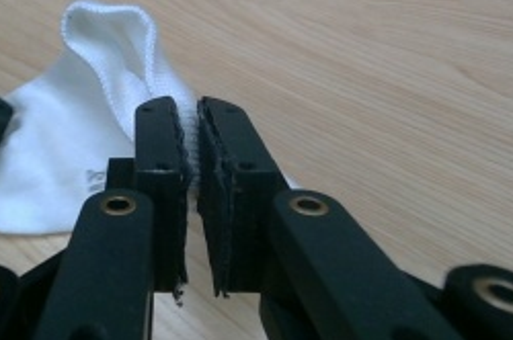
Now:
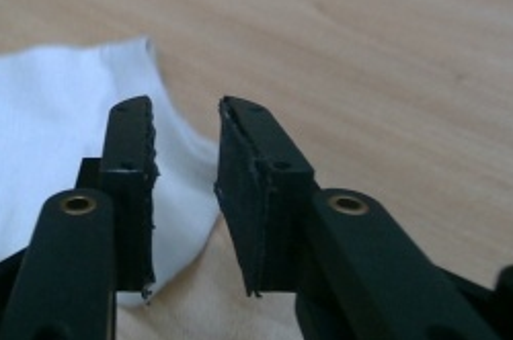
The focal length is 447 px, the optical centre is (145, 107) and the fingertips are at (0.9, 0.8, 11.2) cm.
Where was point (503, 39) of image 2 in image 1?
out of view
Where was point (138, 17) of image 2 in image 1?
[286, 75]
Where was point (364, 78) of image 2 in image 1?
out of view
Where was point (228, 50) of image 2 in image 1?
[376, 108]
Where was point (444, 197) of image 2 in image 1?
out of view
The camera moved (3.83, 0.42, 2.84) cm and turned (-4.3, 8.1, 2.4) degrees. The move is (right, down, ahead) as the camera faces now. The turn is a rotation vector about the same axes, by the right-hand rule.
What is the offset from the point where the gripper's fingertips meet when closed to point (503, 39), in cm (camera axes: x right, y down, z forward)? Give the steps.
In image 1: out of view, so can't triangulate
Depth ~ 15.9 cm
Right of the camera ~ 12.9 cm
Down from the camera ~ -2.4 cm
Offset = (right, down, depth) - fingertips = (12.9, -2.4, 15.9) - (0.9, 0.8, 11.2) = (12.0, -3.2, 4.7) cm
Between the fingers? no
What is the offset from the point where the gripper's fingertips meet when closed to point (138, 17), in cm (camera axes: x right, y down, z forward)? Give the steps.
In image 1: (286, 75)
Lens distortion: small
With the camera's turn undone = (286, 75) rotated by (4.3, -8.1, -2.4) degrees = (218, 38)
Shift in x = 218 - 138 = 80 px
Pixels from centre = 218 - 145 = 73 px
Depth = (focal length * move right - pixels from centre * move ahead) / shift = (447 * 3.83 - 73 * 2.84) / 80 = (1712.01 - 207.32) / 80 = 1504.69 / 80 = 18.8 cm
Right of the camera = (x - centre x) * depth / focal length = (138 - 145) * 18.8 / 447 = -0.3 cm
Down from the camera = (y - centre y) * depth / focal length = (17 - 107) * 18.8 / 447 = -3.8 cm
Offset = (right, down, depth) - fingertips = (-0.3, -3.8, 18.8) - (0.9, 0.8, 11.2) = (-1.2, -4.6, 7.6) cm
Between the fingers? no
